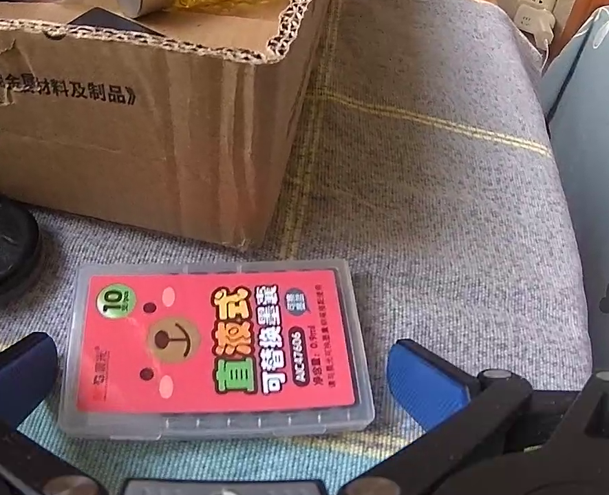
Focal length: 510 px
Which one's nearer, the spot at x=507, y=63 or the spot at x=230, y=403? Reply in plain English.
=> That would be the spot at x=230, y=403.
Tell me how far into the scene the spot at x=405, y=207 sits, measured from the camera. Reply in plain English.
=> The spot at x=405, y=207 sits about 198 mm away.
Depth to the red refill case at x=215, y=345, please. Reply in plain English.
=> About 142 mm.
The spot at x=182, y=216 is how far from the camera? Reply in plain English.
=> The camera is 156 mm from the spot at x=182, y=216.
